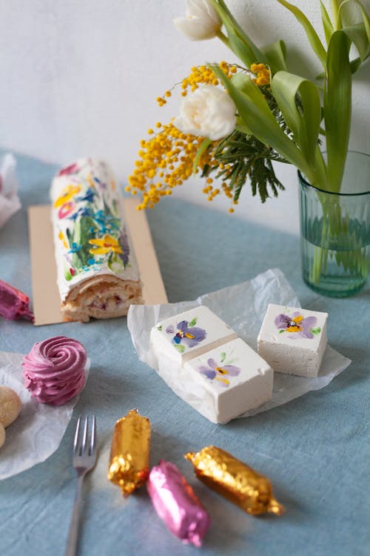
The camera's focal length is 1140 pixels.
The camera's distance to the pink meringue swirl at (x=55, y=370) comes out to 39.3 in.
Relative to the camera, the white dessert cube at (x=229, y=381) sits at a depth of 38.4 in.
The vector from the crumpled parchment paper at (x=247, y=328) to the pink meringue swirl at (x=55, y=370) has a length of 7.9 in.
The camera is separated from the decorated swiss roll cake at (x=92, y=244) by 44.1 in.
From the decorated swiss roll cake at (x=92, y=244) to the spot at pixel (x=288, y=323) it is 8.5 in.
